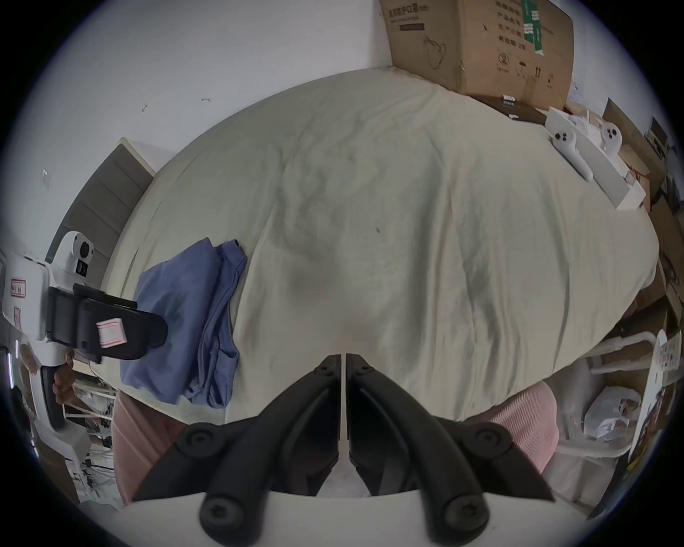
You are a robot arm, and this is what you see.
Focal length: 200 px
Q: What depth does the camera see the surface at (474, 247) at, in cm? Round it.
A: The depth is 16 cm.
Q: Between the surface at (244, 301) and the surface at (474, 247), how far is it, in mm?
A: The distance is about 231 mm.
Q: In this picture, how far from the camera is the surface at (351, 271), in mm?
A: I'd estimate 180 mm.
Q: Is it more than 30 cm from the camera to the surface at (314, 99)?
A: Yes.
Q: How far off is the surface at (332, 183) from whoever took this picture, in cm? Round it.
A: Approximately 24 cm.
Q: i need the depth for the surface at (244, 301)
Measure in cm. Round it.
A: The surface at (244, 301) sits about 19 cm away.
